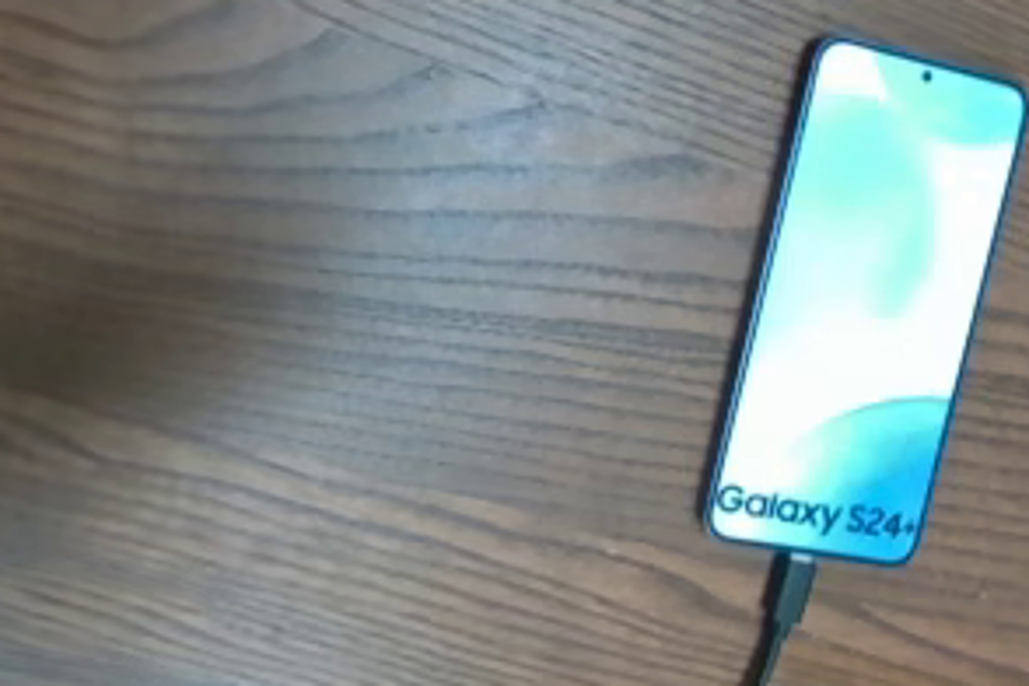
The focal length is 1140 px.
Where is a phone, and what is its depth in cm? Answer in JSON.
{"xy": [894, 190], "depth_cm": 34.3}
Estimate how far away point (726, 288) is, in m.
0.350
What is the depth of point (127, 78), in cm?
30.9
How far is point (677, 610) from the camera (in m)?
0.361
